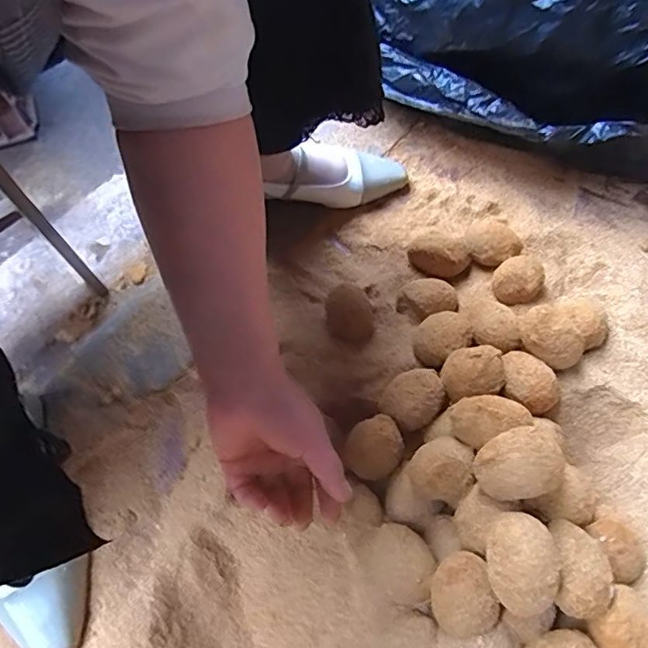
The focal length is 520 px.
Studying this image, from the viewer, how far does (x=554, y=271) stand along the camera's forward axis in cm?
56.3

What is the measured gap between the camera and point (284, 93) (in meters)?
0.507

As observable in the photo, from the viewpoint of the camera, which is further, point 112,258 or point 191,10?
point 112,258

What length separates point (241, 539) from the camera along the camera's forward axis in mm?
464

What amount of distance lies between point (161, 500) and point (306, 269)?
0.286 m

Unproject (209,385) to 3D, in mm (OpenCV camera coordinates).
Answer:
(-75, 41, 358)

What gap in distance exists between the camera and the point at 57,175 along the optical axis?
864mm

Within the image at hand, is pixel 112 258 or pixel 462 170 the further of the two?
pixel 112 258

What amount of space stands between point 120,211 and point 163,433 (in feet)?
1.370

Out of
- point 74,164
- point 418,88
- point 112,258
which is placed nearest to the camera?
point 418,88

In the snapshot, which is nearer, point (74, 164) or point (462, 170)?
point (462, 170)

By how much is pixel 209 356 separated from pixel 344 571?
20.4 centimetres

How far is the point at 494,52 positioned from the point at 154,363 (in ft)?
1.684

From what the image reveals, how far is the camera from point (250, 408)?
35.9 cm

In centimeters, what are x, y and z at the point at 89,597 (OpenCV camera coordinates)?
(-19.3, 22.9, 45.1)

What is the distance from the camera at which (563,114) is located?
566 mm

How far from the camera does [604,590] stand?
33.4 cm

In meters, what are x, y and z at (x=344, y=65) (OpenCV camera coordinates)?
(0.020, -0.228, 0.459)

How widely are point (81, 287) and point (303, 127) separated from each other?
0.414m

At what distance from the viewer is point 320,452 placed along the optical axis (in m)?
0.367

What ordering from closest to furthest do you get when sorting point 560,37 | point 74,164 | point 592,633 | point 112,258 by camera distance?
1. point 592,633
2. point 560,37
3. point 112,258
4. point 74,164

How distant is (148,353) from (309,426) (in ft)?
0.901

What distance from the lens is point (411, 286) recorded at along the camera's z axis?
0.534 meters
